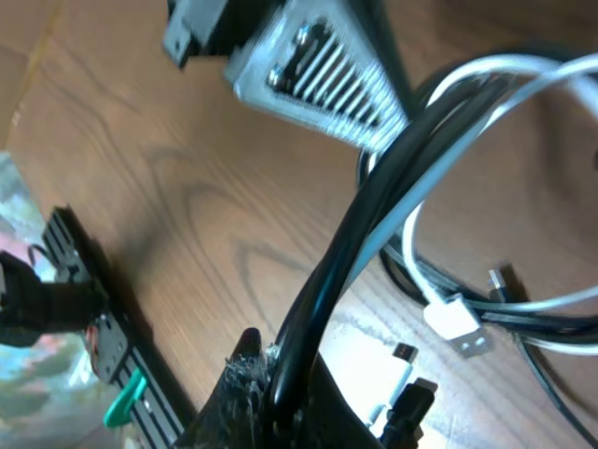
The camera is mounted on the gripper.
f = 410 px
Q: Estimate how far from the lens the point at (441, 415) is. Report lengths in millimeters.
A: Approx. 279 millimeters.
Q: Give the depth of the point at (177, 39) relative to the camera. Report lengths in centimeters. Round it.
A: Approx. 16 centimeters.
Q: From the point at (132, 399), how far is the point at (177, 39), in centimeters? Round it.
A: Approx. 40 centimeters.
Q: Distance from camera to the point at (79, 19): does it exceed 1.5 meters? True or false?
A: False.
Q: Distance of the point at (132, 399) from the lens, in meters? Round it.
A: Approx. 0.43 meters.
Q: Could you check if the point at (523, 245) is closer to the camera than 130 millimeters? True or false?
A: False.
